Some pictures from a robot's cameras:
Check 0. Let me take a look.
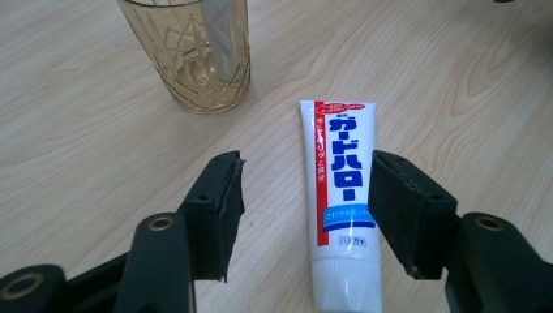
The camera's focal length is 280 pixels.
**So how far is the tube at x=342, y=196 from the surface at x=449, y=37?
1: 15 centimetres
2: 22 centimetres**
2

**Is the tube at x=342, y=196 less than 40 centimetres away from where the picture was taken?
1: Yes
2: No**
1

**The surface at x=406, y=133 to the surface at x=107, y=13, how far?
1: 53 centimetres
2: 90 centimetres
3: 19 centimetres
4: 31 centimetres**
4

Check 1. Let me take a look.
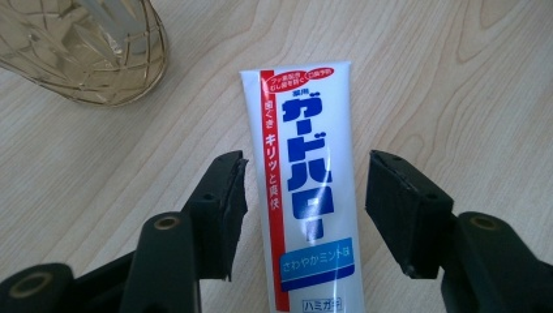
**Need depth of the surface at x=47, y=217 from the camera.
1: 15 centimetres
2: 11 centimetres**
1

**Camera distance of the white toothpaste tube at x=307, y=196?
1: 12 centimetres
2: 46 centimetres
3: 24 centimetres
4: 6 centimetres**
1

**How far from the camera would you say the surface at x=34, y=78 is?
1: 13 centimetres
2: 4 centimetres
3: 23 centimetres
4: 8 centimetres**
1

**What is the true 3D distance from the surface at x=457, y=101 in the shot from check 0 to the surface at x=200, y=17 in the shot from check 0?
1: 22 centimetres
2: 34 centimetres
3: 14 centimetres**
1

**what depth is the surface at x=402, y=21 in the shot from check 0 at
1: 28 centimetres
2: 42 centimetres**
1

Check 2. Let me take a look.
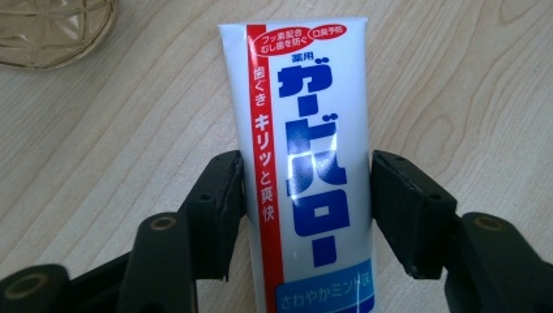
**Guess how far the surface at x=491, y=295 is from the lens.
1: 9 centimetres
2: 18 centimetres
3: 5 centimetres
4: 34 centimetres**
3

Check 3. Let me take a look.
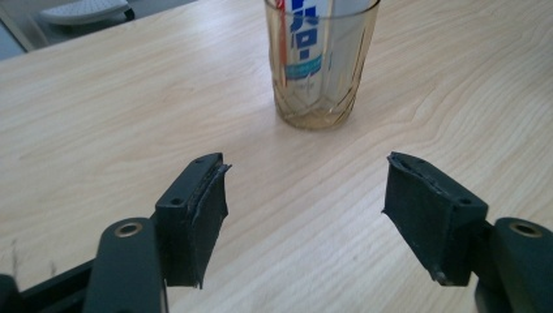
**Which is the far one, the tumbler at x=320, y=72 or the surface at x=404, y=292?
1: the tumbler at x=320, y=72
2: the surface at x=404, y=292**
1

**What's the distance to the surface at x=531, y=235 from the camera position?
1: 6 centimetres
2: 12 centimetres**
1

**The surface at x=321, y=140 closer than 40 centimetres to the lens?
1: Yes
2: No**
1

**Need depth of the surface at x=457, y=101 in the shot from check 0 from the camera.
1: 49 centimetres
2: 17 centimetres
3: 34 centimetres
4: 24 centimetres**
4

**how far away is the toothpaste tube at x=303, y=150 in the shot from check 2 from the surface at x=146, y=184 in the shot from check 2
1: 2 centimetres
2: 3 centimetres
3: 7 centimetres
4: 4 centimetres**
3

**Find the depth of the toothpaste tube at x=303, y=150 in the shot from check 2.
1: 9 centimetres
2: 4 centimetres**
1

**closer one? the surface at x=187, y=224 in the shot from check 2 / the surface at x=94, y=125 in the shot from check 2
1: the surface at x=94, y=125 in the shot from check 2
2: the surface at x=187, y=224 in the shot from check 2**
2

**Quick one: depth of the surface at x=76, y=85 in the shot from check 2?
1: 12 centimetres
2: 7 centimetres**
1

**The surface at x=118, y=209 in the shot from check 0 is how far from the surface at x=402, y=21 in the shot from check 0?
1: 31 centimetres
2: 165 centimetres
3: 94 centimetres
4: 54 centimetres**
1

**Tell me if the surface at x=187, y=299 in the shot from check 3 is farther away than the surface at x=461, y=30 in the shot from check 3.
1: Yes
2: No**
2

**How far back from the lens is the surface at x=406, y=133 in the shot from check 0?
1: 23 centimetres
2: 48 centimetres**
1

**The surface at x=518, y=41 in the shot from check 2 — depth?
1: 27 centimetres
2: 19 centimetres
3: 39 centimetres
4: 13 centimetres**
4

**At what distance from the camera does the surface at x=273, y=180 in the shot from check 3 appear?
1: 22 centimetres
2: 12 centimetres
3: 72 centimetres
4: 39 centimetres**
1

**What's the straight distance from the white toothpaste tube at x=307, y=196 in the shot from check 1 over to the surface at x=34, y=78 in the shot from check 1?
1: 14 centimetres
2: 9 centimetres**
1

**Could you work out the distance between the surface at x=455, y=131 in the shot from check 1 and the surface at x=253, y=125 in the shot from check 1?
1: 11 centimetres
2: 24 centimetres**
1

